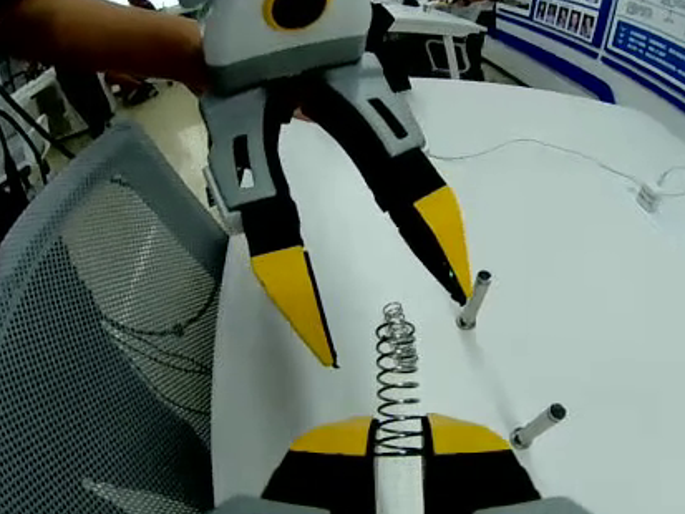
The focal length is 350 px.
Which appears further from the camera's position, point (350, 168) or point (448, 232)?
point (350, 168)

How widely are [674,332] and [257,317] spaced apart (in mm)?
418

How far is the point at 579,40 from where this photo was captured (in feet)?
6.890

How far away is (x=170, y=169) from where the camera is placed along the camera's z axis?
0.298 m

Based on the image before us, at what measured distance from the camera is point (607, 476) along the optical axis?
16.3cm

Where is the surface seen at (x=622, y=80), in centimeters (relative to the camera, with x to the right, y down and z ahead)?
(205.9, -137.8, 176.9)

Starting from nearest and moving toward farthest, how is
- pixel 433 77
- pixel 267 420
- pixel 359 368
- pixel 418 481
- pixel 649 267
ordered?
1. pixel 418 481
2. pixel 267 420
3. pixel 359 368
4. pixel 649 267
5. pixel 433 77

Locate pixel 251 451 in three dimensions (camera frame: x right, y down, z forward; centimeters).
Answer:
(-6.7, 13.0, 20.7)

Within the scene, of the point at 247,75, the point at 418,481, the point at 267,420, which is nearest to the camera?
the point at 247,75

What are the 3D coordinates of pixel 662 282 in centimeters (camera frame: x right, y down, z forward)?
(37.4, 3.3, 28.6)

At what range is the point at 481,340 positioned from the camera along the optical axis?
0.261 metres

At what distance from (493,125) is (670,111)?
2156 mm

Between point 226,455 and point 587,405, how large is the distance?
10.72 inches

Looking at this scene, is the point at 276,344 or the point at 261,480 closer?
the point at 261,480

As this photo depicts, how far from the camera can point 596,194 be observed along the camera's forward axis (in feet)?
1.340

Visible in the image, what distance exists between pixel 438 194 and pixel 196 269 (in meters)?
0.274

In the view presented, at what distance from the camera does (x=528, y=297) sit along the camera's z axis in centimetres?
28.7

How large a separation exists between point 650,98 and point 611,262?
245.1 cm

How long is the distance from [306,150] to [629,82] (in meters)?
2.717

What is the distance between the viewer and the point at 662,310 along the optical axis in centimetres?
25.9

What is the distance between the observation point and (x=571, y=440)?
19.1 cm

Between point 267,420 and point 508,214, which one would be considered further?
point 508,214

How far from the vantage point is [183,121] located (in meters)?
2.590
